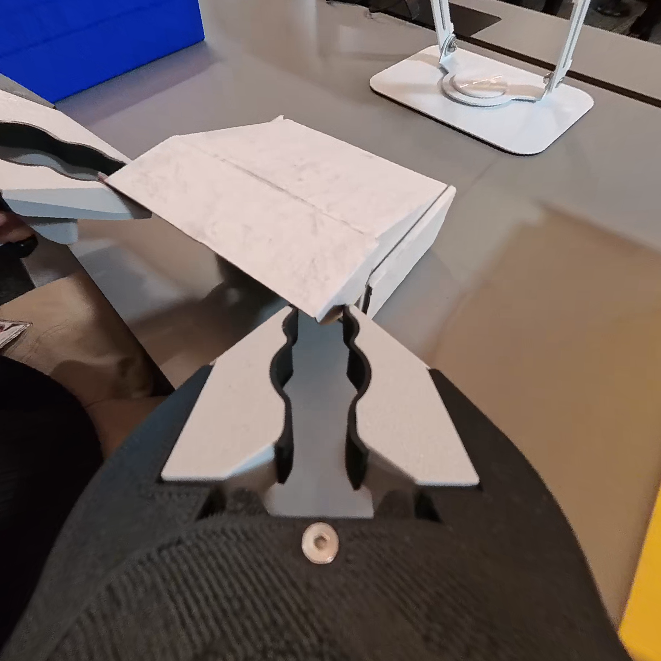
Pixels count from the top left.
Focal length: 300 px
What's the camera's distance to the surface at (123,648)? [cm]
3.8 cm.
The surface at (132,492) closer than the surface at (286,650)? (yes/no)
No.
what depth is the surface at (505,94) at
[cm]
36.0 cm.
